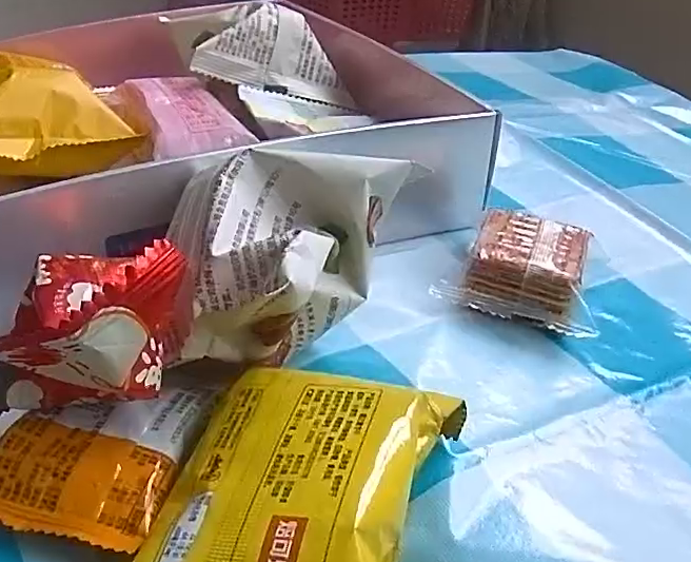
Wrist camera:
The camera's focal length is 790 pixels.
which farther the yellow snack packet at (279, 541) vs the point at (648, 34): the point at (648, 34)
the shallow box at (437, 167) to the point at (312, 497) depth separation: 0.124 m
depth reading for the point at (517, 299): 0.242 m
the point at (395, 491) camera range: 0.159 m
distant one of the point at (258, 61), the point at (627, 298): the point at (258, 61)
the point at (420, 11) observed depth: 1.136 m
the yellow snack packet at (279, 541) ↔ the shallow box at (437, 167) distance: 0.166 m
